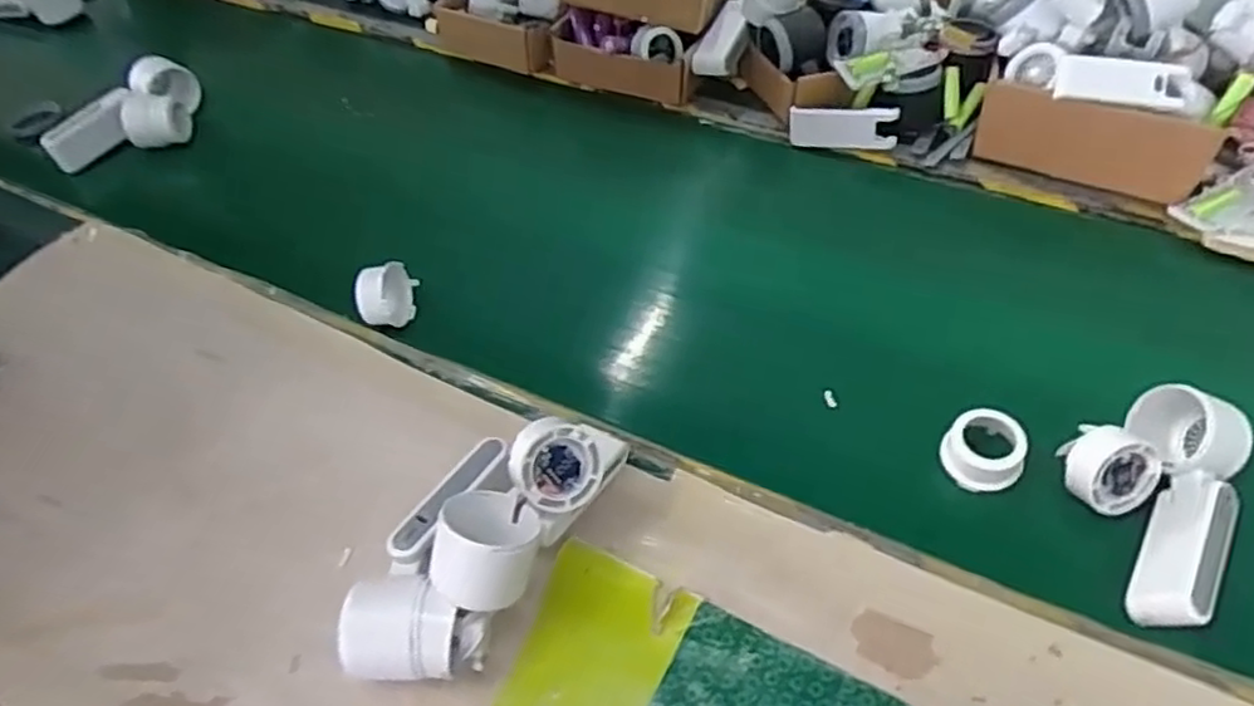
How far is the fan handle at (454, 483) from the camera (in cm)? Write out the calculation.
Opposite edges: (503, 439), (393, 559)
Physical size ≈ 10.5 cm
Size in the image = √((503 - 393)² + (559 - 439)²) = 163 px
Focal length ≈ 820 px
Depth = focal length · physical size / size in the image = 820 · 10.5 / 163 = 52.8 cm
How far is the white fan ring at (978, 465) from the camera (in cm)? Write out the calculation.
Opposite edges: (938, 449), (1028, 449)
Physical size ≈ 6.3 cm
Size in the image = 1028 - 938 = 90 px
Depth = focal length · physical size / size in the image = 820 · 6.3 / 90 = 57.4 cm
